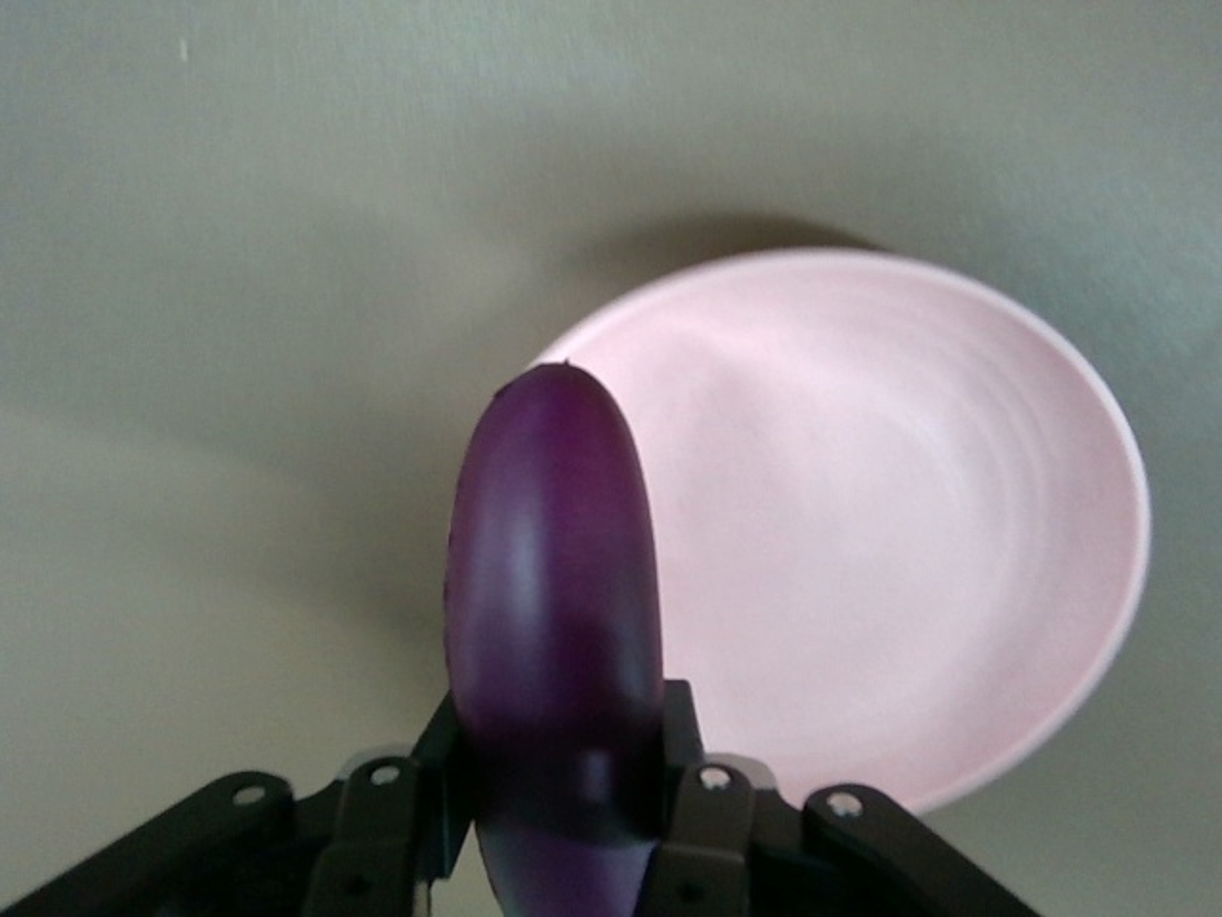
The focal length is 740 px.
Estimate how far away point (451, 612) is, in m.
0.125
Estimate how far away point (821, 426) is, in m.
0.214
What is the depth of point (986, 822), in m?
0.283
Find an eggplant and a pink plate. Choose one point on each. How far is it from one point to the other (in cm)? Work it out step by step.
Eggplant: at (554, 625), depth ≈ 11.3 cm
Pink plate: at (898, 478), depth ≈ 21.9 cm
Difference across the image ≈ 9.5 cm
Depth difference = 21.9 - 11.3 = 10.6 cm
Straight-line distance = sqrt(difference across the image^2 + depth difference^2) = sqrt(9.5^2 + 10.6^2) = 14.2 cm
